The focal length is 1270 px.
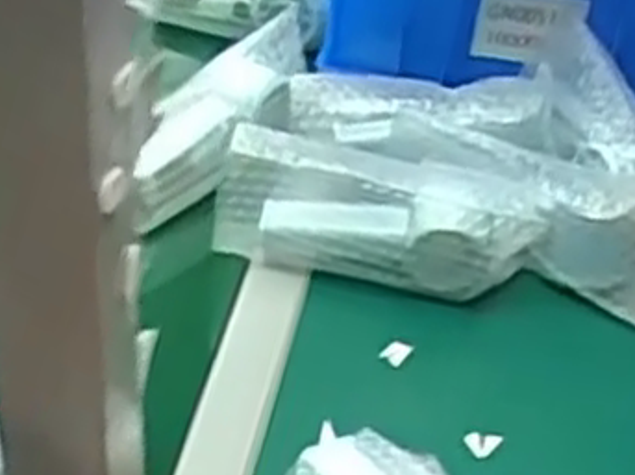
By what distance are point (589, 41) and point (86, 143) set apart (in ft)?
2.417

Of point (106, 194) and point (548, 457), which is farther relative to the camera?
point (548, 457)

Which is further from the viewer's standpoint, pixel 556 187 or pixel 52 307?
pixel 556 187

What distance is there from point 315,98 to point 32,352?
1.835 ft

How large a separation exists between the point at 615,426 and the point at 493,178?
0.198 meters

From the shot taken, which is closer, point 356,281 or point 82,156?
point 82,156

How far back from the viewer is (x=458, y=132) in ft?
2.886

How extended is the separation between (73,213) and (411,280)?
53.1 cm

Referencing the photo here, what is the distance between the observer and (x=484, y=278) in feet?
2.782

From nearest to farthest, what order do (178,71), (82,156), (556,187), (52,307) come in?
(82,156), (52,307), (556,187), (178,71)

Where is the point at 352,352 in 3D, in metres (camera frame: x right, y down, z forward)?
(0.024, 0.078, 0.871)

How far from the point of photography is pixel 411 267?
0.844 m

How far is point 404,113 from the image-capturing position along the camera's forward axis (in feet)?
3.006

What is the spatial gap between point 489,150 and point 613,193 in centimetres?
8.8

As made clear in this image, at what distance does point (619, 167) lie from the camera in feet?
2.920

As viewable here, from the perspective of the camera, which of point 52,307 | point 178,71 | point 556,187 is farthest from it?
point 178,71

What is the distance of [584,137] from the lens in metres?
0.928

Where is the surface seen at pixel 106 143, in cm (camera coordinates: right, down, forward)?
(-5.4, -2.4, 32.4)

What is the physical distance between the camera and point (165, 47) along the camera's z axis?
44.22 inches

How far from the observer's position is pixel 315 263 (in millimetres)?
859

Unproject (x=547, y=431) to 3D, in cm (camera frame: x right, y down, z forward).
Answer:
(15.8, 13.5, 88.8)

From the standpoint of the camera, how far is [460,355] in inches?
33.74

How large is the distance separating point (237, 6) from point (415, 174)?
310 millimetres
